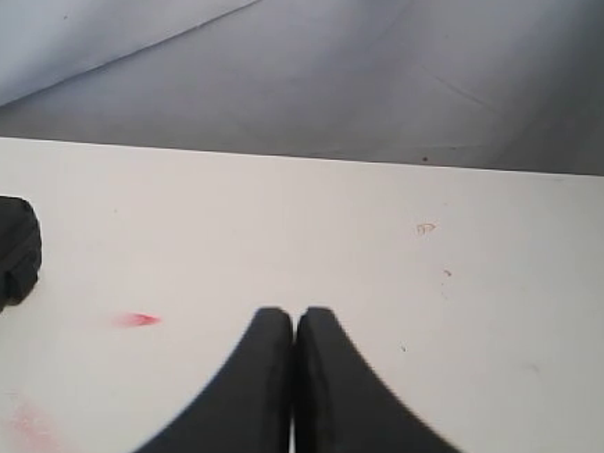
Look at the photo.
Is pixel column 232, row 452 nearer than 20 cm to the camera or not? Yes
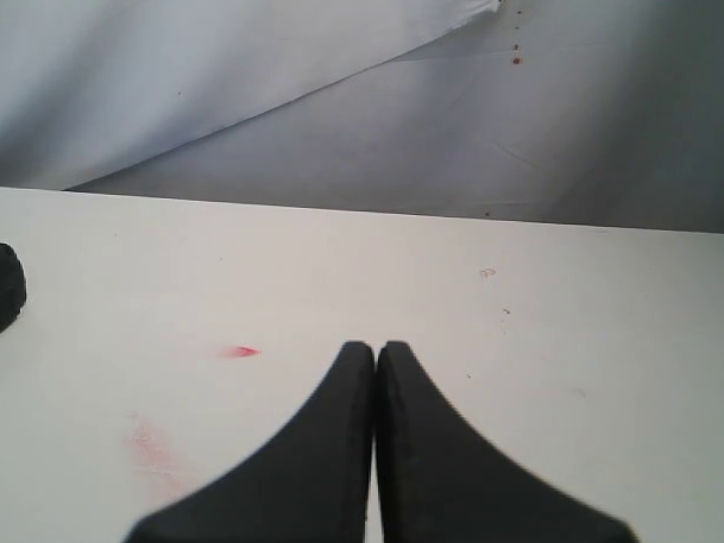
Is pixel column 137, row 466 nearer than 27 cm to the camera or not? No
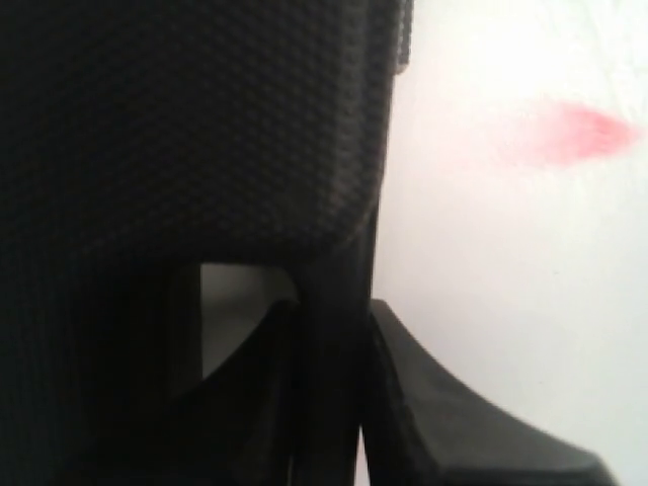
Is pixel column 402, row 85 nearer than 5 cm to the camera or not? No
